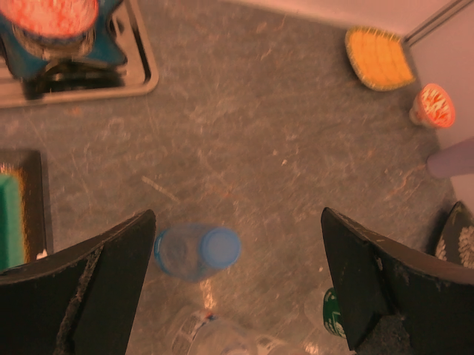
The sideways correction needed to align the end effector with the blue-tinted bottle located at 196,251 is 3 cm left.
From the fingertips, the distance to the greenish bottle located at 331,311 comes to 32 cm.
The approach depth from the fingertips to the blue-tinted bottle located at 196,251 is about 2 cm.
